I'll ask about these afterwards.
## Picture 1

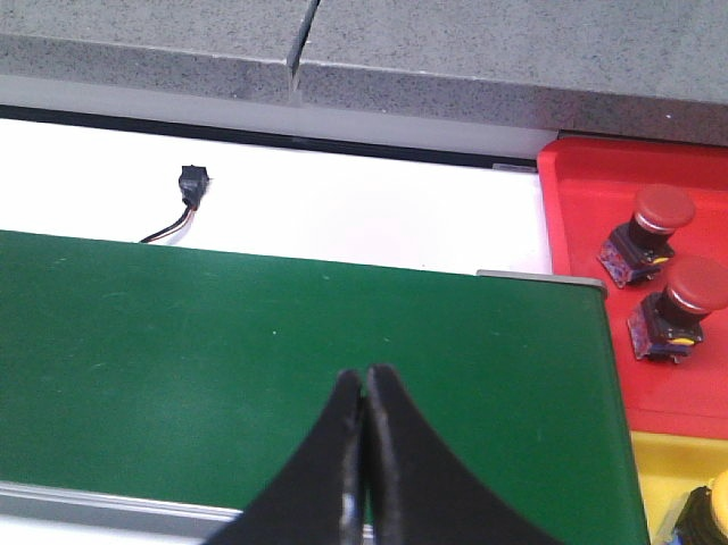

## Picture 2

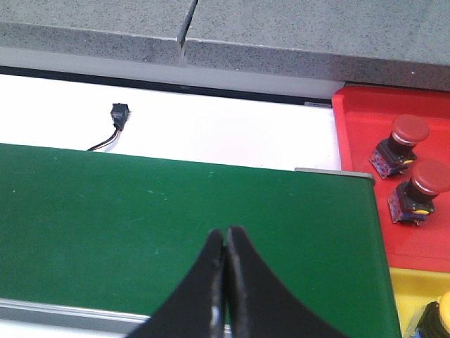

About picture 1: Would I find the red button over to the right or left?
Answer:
right
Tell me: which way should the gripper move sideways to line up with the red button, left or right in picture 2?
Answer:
right
